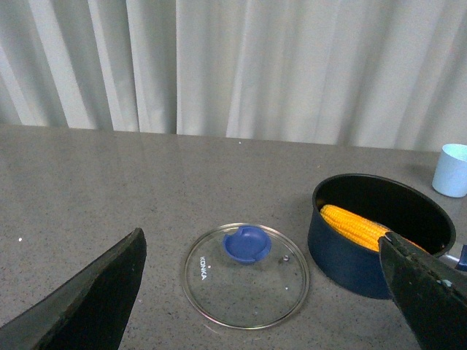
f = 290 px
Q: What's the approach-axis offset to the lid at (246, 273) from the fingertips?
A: 19 centimeters
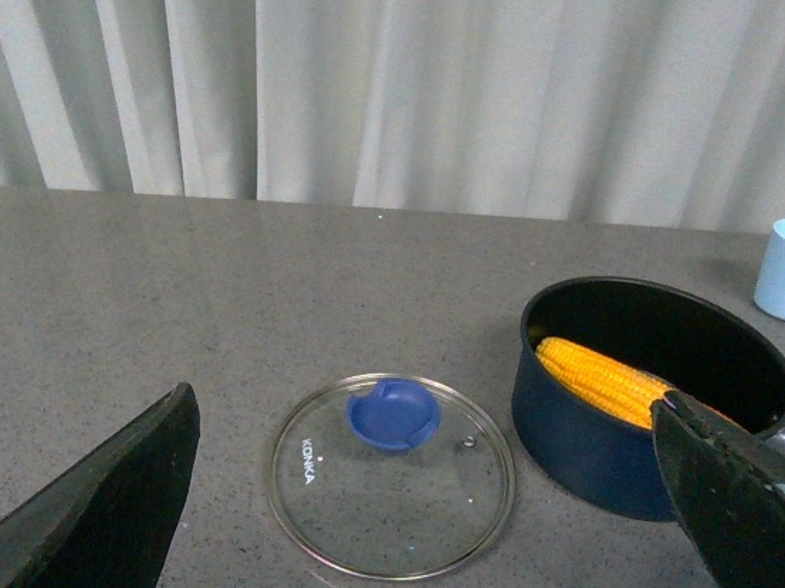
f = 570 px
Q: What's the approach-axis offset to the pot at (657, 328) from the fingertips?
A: 29 centimeters
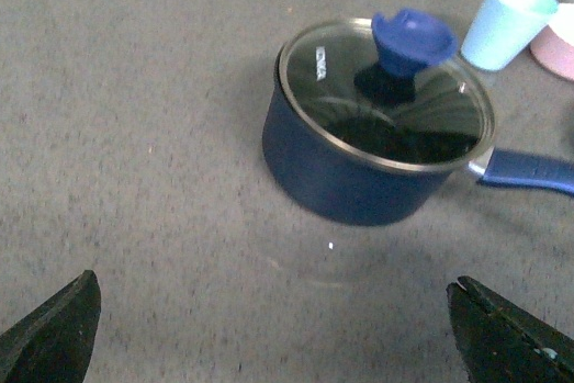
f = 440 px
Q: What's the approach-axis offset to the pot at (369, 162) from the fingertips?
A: 18 centimeters
